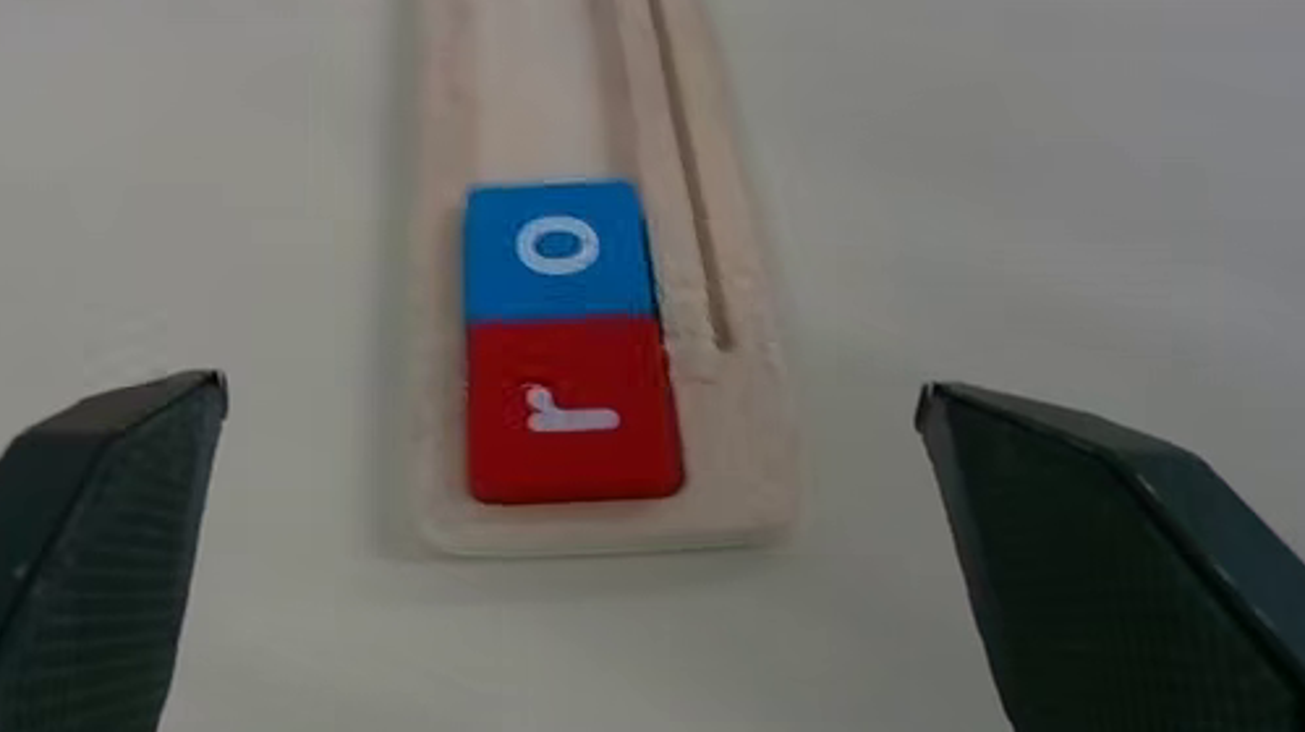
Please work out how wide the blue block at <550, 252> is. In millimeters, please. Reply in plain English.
Width-wise, the blue block at <550, 252> comes in at 32 millimeters.
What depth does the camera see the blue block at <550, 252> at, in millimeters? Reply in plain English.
The blue block at <550, 252> sits 185 millimeters from the camera.
